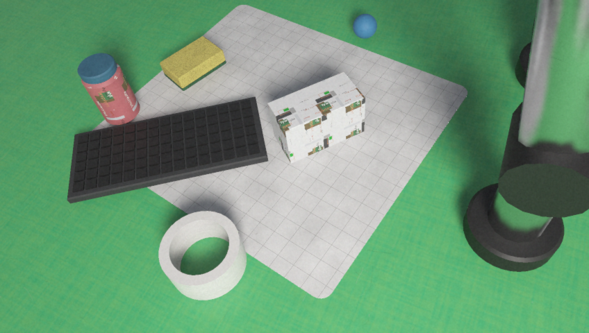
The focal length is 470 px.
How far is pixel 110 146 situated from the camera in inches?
29.40

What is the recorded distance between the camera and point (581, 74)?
1.181ft

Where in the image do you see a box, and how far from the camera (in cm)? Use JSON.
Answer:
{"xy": [317, 116], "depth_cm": 65.9}

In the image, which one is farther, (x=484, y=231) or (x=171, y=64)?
(x=171, y=64)

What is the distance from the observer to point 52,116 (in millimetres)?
823

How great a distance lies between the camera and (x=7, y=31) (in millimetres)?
986

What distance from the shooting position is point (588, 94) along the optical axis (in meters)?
0.375

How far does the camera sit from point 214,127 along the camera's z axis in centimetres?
74.5

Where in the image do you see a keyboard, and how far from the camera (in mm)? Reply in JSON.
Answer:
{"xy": [166, 149], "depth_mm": 728}

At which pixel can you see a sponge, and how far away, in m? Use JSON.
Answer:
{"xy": [193, 63], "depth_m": 0.820}

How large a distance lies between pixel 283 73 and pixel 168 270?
1.328ft

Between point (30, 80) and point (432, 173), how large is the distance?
74.1 centimetres

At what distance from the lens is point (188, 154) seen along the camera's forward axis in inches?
28.28

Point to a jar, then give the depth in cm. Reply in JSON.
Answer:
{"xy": [108, 88], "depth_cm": 72.3}

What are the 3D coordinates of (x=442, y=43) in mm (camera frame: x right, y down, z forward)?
(261, -217, 833)

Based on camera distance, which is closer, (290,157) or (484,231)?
(484,231)

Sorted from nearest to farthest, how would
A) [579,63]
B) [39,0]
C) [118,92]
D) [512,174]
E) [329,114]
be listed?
[579,63], [512,174], [329,114], [118,92], [39,0]

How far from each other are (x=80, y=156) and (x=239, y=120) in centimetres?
25.2

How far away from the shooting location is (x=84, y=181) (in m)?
0.710

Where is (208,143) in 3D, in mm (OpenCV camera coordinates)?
(-133, -36, 730)

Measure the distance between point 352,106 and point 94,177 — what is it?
15.67 inches
